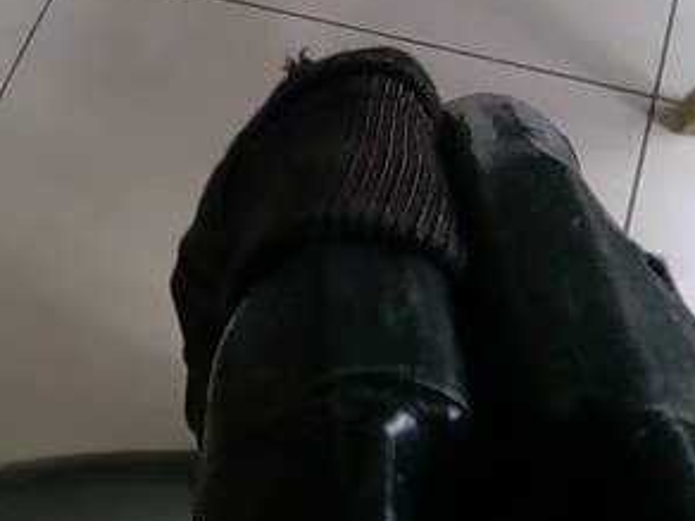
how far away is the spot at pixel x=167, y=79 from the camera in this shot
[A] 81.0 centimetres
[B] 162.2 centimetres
A
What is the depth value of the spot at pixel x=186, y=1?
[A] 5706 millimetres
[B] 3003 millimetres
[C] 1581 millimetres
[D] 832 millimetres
D
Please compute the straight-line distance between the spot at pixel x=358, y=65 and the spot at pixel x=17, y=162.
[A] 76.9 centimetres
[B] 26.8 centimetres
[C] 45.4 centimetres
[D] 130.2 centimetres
A
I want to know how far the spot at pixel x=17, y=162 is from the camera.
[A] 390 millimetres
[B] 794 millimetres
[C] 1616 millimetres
B
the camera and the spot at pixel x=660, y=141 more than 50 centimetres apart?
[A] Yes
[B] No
A
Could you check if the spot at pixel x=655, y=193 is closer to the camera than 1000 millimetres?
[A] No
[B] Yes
B
